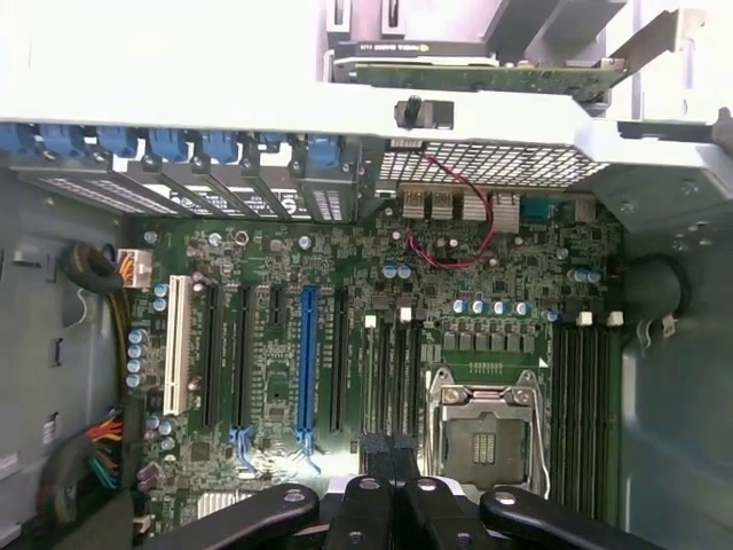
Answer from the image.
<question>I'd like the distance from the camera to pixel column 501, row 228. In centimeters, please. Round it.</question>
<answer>27 centimeters</answer>
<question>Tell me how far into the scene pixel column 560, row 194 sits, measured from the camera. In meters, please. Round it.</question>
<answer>0.28 meters</answer>
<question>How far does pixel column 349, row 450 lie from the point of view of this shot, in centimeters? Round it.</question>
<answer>29 centimeters</answer>
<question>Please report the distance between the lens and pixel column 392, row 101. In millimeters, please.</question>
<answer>149 millimeters</answer>
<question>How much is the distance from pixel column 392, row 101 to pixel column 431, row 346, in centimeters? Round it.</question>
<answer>18 centimeters</answer>
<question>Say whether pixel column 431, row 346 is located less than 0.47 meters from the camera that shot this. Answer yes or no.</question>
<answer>Yes</answer>
